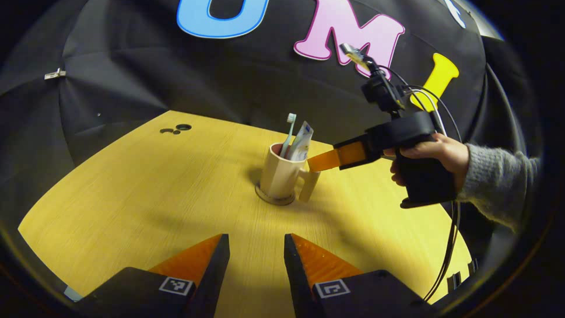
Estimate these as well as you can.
Question: closer one? the yellow wooden table at pixel <133, 202> / the surface at <134, 260>
Answer: The surface at <134, 260>

Question: Am I right that the cup at pixel <282, 172> is closer to the camera than the surface at <256, 139>, or not?
Answer: Yep

Question: At what distance from the camera does the round coaster at pixel <275, 197> appear? (in centimetres) Roughly is fine.
Answer: ~39 cm

Question: I'd like to know how much farther the surface at <139, 101> is than the surface at <317, 192> from where the camera is. (in centimetres) Roughly is fine.
Answer: ~8 cm

Question: If I drew a straight line from the yellow wooden table at pixel <133, 202> to the surface at <139, 101>, how long would it be? (in centimetres) Roughly is fine.
Answer: ~53 cm

Question: So how far away from us is the surface at <181, 234> in this picture? (in centimetres) Roughly is fine.
Answer: ~24 cm

